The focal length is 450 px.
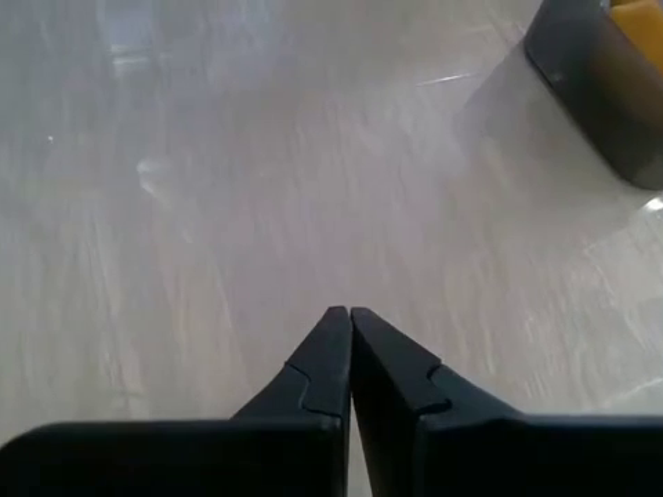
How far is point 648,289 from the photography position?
0.220 m

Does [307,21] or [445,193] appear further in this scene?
[307,21]

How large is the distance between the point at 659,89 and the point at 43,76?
289mm

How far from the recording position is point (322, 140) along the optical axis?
221 millimetres

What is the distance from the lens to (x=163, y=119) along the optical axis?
21.0 cm

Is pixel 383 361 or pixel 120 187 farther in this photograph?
pixel 120 187

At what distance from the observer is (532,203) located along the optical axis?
22.8cm

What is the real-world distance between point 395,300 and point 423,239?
3.4 centimetres

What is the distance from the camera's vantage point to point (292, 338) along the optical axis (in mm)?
180

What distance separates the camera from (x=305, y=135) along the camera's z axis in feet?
0.724

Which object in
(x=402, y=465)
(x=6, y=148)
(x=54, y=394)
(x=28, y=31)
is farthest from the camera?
(x=28, y=31)

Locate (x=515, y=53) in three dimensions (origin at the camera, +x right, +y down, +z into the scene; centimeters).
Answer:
(11.0, -11.7, 27.1)

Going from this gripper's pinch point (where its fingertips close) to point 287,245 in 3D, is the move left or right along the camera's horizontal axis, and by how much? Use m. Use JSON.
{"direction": "left", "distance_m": 0.025}

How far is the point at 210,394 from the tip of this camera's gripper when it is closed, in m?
0.085

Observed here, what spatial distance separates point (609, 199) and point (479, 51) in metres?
0.111

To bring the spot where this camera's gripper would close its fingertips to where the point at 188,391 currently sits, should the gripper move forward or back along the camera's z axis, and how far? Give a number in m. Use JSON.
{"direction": "forward", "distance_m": 0.056}

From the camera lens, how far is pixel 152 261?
0.182 m

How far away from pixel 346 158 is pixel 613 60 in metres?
0.141

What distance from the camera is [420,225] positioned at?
21.2 cm

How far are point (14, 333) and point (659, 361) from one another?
0.271m

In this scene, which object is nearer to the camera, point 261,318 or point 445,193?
point 261,318

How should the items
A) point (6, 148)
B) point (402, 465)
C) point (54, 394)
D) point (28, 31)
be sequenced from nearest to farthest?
1. point (402, 465)
2. point (54, 394)
3. point (6, 148)
4. point (28, 31)

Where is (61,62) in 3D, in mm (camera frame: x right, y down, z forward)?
(-133, -92, 213)

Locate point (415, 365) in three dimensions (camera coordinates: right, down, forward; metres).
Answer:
(0.014, 0.019, 0.074)

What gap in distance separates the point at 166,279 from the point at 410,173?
0.411ft

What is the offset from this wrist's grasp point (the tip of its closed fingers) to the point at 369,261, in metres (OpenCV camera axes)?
(0.011, -0.013, 0.090)

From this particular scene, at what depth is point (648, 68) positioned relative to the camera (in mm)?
210
